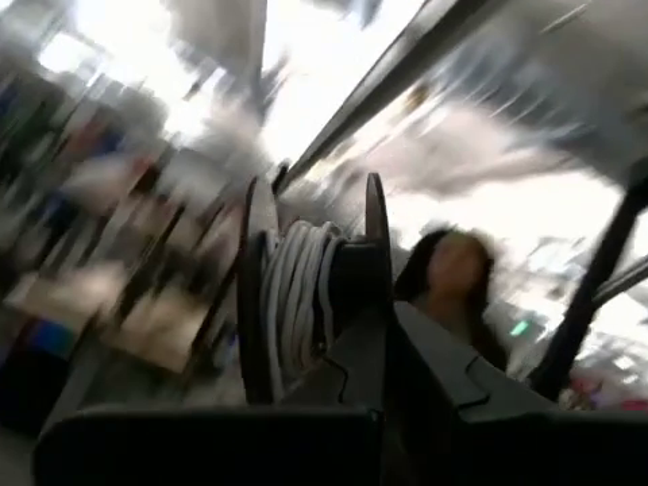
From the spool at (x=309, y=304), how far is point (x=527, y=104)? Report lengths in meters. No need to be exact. It comes to 2.9 metres.
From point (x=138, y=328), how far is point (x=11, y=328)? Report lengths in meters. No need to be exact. It comes to 0.6 metres.
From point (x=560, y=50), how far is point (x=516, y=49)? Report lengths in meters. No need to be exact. It comes to 0.3 metres.
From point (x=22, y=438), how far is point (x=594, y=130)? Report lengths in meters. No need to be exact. It comes to 3.5 metres.
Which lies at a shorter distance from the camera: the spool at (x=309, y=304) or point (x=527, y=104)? It looks like the spool at (x=309, y=304) is nearer.
